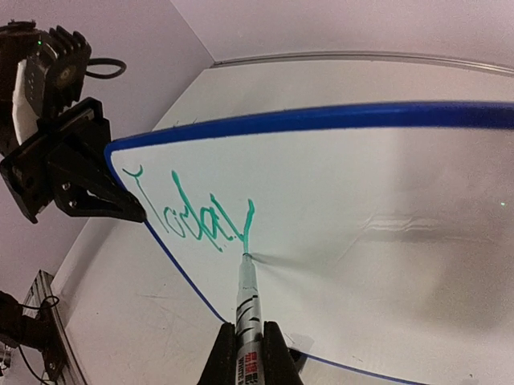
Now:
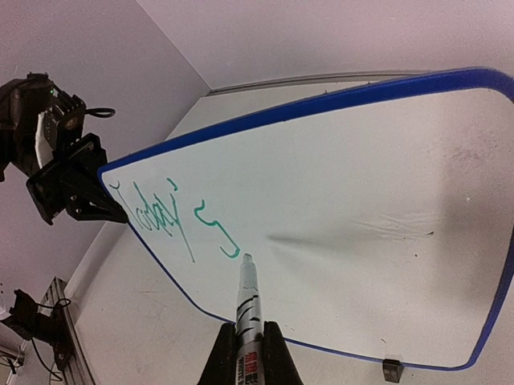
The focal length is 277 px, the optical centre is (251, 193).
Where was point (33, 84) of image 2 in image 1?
[15, 32]
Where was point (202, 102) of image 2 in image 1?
[206, 74]
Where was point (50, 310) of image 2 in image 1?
[36, 311]
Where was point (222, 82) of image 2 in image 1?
[230, 54]
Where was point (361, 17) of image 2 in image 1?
out of view
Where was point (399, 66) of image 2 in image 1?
[439, 50]
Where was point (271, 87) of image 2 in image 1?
[289, 61]
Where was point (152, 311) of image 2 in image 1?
[161, 320]
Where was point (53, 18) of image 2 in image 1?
out of view
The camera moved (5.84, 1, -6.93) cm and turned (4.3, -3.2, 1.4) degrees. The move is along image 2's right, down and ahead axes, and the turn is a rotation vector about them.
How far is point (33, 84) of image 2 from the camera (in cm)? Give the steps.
Same point in image 1: (15, 32)
Lens distortion: too large to triangulate
Depth ≈ 22.8 cm
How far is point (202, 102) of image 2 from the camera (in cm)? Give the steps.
Same point in image 1: (206, 74)
Lens distortion: too large to triangulate
Depth ≈ 78.4 cm
